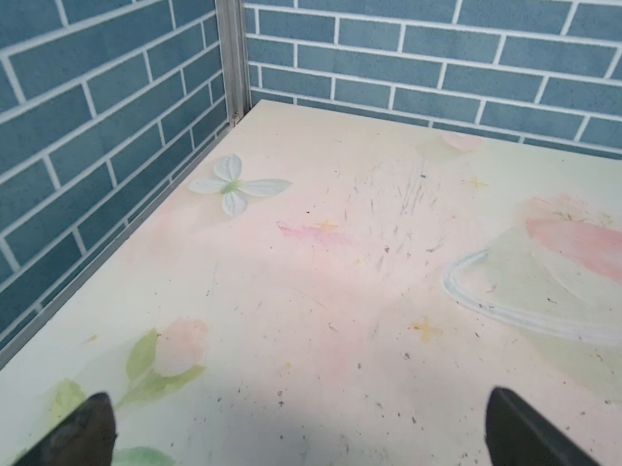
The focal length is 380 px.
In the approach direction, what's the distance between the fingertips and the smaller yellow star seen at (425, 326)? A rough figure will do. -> Approximately 163 millimeters
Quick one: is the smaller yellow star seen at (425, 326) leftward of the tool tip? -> Nope
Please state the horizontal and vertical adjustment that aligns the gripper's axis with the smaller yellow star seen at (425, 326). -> Right 106 millimeters, down 142 millimeters
